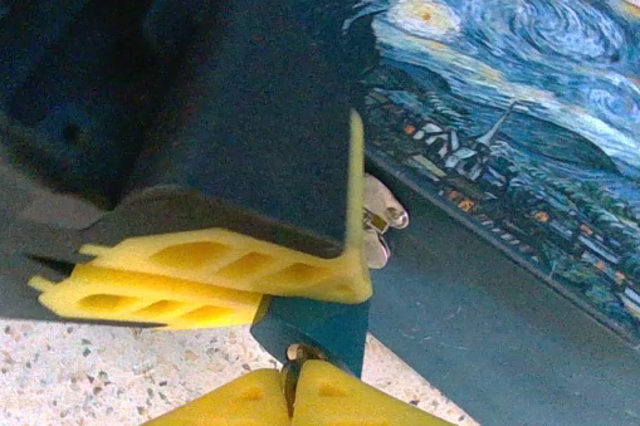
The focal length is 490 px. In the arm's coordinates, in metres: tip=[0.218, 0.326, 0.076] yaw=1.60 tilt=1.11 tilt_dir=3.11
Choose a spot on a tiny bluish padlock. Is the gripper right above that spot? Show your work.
Tiny bluish padlock: pixel (298, 352)
Where the gripper would land: (292, 393)
Offset right in the image ≈ 0.002 m
Offset up in the image ≈ 0.009 m
Image right, in the arm's axes = (cos(yaw), sin(yaw)) = (cos(1.60), sin(1.60)) = (-0.029, 1.000)
Image up, in the arm's axes = (-sin(yaw), cos(yaw)) = (-1.000, -0.029)
Move = offset right * image right + offset up * image up = 0.002 * (-0.029, 1.000) + 0.009 * (-1.000, -0.029) = (-0.009, 0.002) m
New position = tip + move = (0.218, 0.326) + (-0.009, 0.002) = (0.209, 0.328) m
Distance to move = sqrt((-0.009)^2 + 0.002^2) = 0.009 m
Lined up (within 0.02 m)? 0.009 < 0.02, so yes
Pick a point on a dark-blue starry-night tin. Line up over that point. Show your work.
Dark-blue starry-night tin: pixel (535, 107)
Where the gripper would land: (292, 393)
Offset right in the image ≈ 0.065 m
Offset up in the image ≈ 0.072 m
Image right, in the arm's axes = (cos(yaw), sin(yaw)) = (cos(1.60), sin(1.60)) = (-0.029, 1.000)
Image up, in the arm's axes = (-sin(yaw), cos(yaw)) = (-1.000, -0.029)
Move = offset right * image right + offset up * image up = 0.065 * (-0.029, 1.000) + 0.072 * (-1.000, -0.029) = (-0.074, 0.063) m
New position = tip + move = (0.218, 0.326) + (-0.074, 0.063) = (0.144, 0.389) m
Distance to move = sqrt((-0.074)^2 + 0.063^2) = 0.097 m
Lined up already (within 0.02 m)? 0.097 >= 0.02, so no
